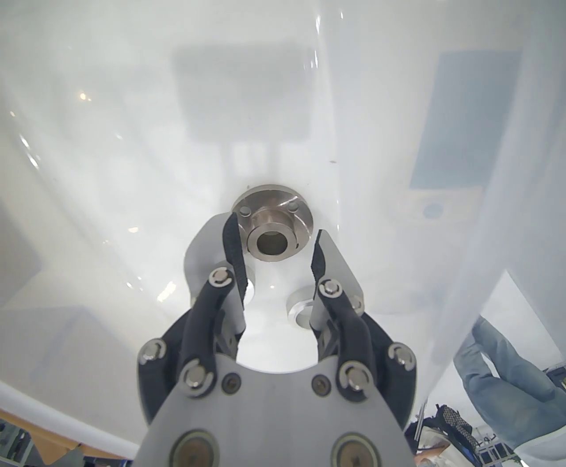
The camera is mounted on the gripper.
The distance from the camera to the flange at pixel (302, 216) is 5.2 inches.
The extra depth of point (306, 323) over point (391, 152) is 3.1 inches.
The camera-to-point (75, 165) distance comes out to 4.7 inches.
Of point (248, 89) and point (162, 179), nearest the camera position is point (248, 89).
